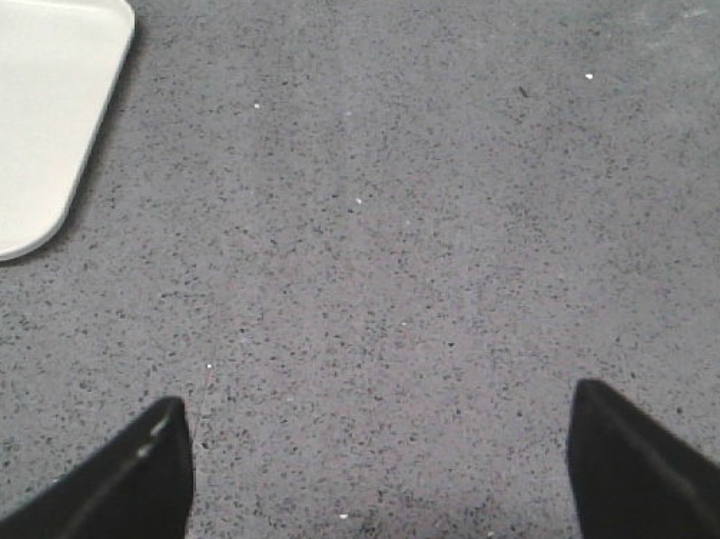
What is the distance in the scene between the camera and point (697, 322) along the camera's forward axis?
0.387 meters

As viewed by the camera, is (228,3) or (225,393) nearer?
(225,393)

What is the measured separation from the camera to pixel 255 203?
407 mm

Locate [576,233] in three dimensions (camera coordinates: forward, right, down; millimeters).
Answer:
(415, 128, -21)

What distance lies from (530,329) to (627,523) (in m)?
0.289

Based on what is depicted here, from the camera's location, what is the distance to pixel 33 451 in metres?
0.320

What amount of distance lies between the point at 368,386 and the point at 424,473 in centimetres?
4.9

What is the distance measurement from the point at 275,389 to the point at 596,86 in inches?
12.36

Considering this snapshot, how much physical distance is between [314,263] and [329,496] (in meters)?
0.125

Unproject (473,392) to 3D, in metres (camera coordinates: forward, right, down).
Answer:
(0.353, 0.056, 0.061)

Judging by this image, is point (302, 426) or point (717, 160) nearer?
point (302, 426)

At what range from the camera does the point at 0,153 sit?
40.9cm

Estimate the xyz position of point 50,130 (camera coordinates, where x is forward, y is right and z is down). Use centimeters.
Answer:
(42.2, -18.3, -8.2)

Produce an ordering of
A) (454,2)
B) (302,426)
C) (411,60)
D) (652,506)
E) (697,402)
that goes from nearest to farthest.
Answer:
(652,506), (302,426), (697,402), (411,60), (454,2)

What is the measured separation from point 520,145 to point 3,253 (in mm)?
305

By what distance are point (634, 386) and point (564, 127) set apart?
0.185m

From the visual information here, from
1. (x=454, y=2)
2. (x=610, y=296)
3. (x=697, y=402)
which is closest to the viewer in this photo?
(x=697, y=402)

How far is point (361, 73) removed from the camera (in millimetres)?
476

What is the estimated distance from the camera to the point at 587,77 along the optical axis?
49.4cm

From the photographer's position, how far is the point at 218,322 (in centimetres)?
36.3

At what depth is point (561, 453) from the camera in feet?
1.113

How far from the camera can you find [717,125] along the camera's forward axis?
47.8cm

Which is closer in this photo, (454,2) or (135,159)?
(135,159)
